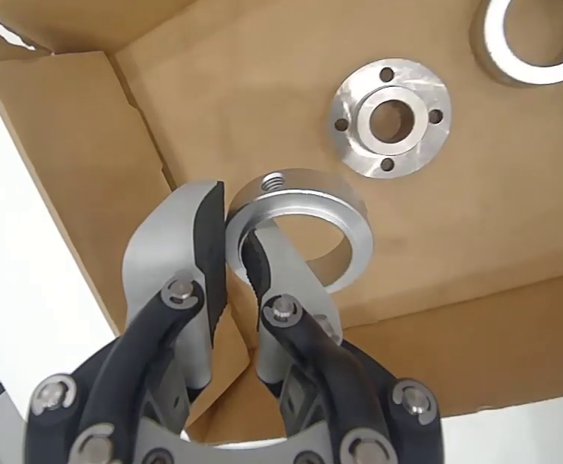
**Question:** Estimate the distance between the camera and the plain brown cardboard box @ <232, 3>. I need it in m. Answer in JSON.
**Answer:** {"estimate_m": 0.18}

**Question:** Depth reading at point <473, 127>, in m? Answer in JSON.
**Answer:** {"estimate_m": 0.18}

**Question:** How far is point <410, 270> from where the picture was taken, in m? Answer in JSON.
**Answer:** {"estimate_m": 0.20}

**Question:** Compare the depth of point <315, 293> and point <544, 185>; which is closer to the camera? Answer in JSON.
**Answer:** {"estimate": "point <315, 293>"}

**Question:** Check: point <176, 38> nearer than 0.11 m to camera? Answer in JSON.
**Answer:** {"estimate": false}

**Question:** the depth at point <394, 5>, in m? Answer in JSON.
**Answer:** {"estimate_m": 0.17}

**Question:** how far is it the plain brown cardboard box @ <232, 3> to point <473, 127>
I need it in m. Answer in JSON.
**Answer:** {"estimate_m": 0.13}

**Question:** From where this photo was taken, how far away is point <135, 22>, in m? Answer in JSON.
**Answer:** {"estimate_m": 0.17}

